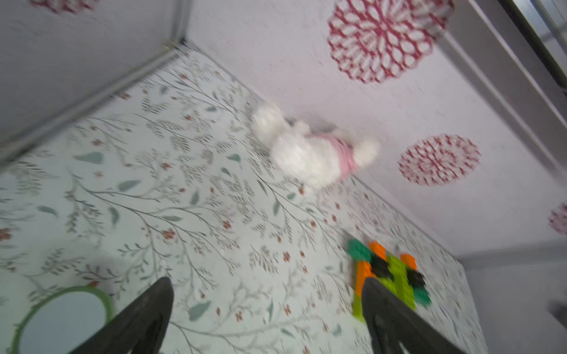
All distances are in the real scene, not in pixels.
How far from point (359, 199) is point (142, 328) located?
0.586 meters

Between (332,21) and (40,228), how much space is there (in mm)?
572

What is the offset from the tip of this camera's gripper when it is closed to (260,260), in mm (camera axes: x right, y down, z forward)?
(-16, 87, 248)

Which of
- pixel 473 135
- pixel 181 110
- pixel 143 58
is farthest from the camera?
pixel 473 135

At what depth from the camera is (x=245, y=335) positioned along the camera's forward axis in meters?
0.285

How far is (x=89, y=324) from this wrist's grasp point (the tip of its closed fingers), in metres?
0.203

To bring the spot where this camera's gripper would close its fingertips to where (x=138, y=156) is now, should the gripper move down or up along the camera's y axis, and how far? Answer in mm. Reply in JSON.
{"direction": "up", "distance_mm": 78}

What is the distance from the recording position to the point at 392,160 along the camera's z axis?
604 millimetres

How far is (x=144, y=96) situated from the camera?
1.212ft

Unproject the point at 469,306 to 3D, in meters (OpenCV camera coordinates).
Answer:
(0.645, 0.395, 0.636)

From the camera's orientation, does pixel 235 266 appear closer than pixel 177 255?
No

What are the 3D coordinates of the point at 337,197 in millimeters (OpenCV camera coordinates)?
(180, 56, 527)

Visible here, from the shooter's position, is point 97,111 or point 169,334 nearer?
point 169,334

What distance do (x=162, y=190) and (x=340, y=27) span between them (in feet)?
1.521

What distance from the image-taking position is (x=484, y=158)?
513 millimetres

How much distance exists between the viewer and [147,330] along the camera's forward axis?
0.253 feet

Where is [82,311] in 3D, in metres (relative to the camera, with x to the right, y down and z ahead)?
(-0.173, 0.119, 0.183)

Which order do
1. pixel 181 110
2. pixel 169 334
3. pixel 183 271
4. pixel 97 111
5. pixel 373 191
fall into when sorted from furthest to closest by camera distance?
pixel 373 191, pixel 181 110, pixel 97 111, pixel 183 271, pixel 169 334

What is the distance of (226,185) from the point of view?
37.2 centimetres

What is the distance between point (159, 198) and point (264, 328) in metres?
0.244

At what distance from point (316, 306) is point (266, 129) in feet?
1.078

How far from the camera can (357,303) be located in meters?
0.397

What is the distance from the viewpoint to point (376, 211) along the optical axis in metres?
0.590

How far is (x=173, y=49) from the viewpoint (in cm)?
47.5

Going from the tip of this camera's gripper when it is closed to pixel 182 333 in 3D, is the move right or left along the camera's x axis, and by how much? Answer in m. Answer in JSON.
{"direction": "left", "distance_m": 0.110}

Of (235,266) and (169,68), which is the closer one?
(235,266)

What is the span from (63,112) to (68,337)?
282 millimetres
